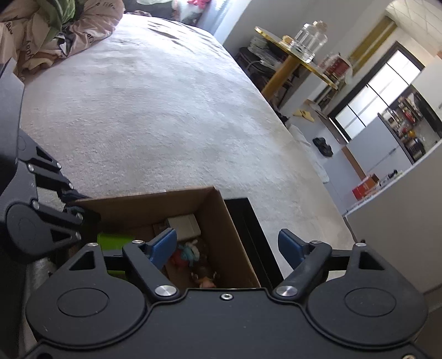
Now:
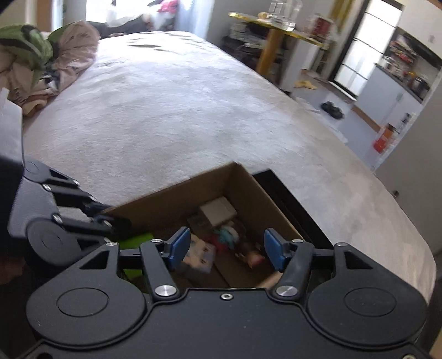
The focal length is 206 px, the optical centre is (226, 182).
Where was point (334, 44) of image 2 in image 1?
[345, 85]
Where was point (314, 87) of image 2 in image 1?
[312, 119]
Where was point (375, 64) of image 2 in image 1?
[378, 114]
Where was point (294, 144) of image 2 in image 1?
[276, 176]
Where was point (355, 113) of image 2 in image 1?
[344, 155]
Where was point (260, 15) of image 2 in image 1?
[284, 38]
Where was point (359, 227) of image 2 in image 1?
hidden
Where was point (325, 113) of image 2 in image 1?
[315, 147]
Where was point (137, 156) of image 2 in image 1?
[123, 148]
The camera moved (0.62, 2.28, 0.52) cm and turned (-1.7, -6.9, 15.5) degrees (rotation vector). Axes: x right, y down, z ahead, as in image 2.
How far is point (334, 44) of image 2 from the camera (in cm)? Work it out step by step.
In image 1: (345, 85)
Lens distortion: too large to triangulate
Depth ~ 211.4 cm
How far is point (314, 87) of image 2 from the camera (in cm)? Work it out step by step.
In image 1: (312, 119)
Lens distortion: too large to triangulate
Depth ~ 207.1 cm
